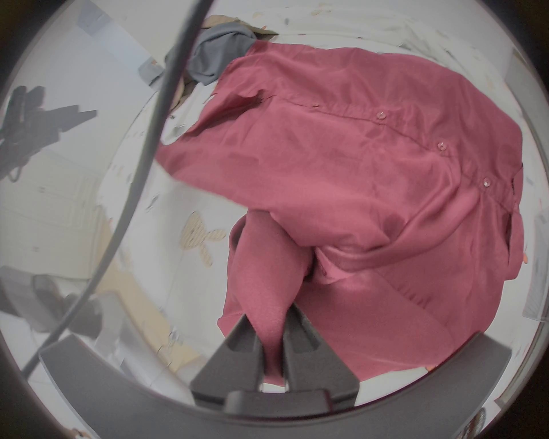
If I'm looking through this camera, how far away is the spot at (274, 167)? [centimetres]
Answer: 16
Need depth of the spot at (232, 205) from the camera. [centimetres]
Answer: 18
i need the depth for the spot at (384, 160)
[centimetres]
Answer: 12
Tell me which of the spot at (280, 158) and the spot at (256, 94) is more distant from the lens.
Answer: spot at (256, 94)
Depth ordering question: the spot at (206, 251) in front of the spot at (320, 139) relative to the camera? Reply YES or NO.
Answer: NO.
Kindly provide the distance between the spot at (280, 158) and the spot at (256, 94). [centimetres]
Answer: 17
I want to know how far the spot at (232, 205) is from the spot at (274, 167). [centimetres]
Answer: 7
